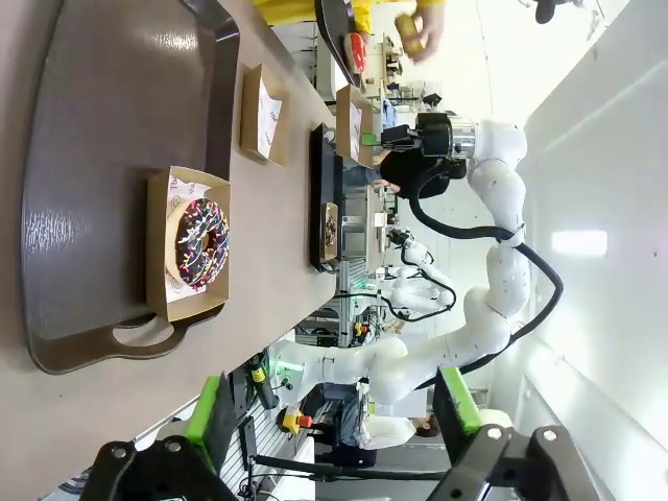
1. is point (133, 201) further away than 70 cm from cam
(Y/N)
N
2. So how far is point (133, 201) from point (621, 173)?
290.9 cm
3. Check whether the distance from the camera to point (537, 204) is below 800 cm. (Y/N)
Y
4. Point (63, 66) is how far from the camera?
20.9 cm
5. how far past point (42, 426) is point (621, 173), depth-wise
189.4 cm
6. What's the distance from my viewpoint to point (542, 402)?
323.0 cm
